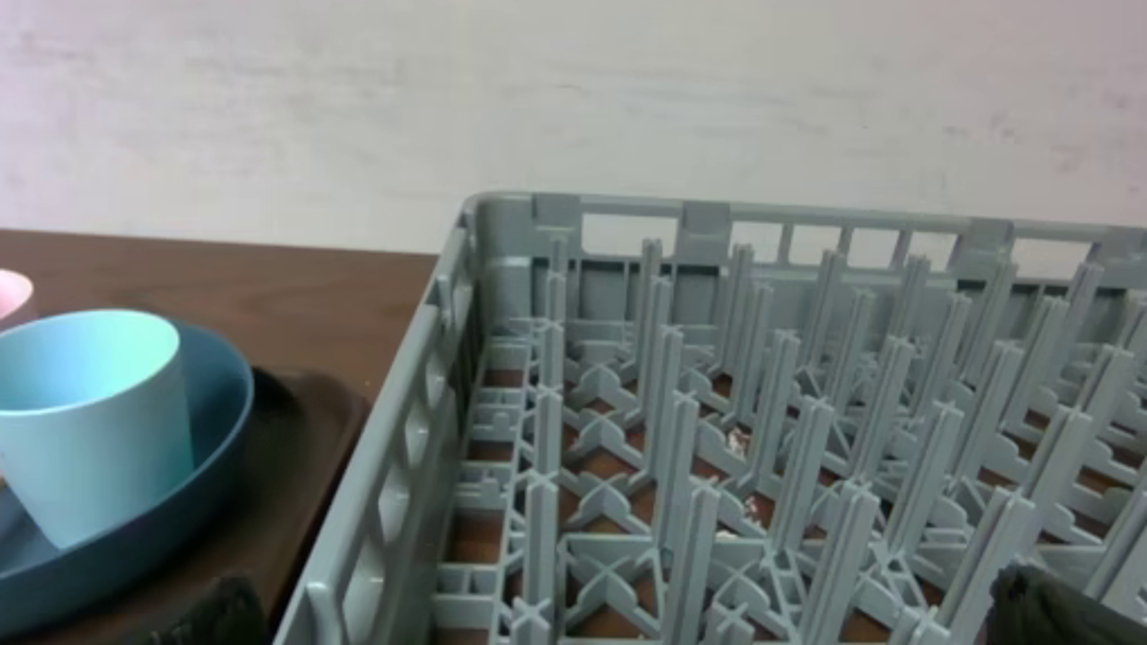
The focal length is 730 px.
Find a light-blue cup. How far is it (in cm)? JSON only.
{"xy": [79, 416], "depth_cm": 26.0}
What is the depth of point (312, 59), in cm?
53.6
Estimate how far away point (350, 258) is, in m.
0.597
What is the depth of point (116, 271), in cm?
54.8
